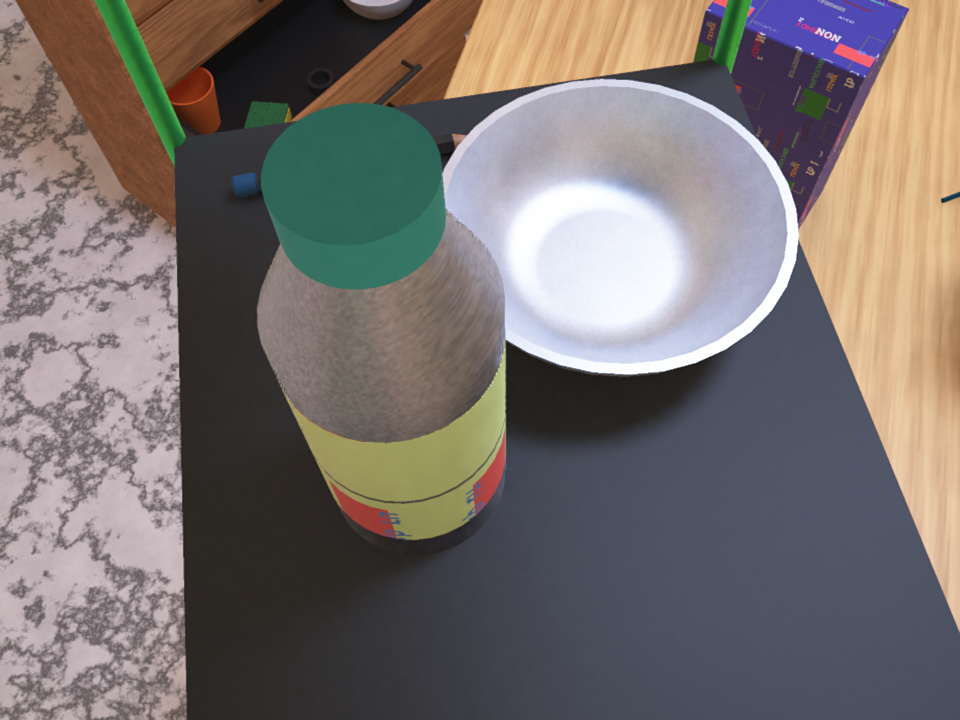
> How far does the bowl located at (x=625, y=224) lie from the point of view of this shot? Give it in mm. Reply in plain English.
Seen from the camera, the bowl located at (x=625, y=224) lies at a depth of 309 mm.
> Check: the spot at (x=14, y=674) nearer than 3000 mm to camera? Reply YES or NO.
YES
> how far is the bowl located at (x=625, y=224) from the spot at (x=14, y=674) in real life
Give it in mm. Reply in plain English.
The direct distance between the spot at (x=14, y=674) and the bowl located at (x=625, y=224) works out to 1431 mm.
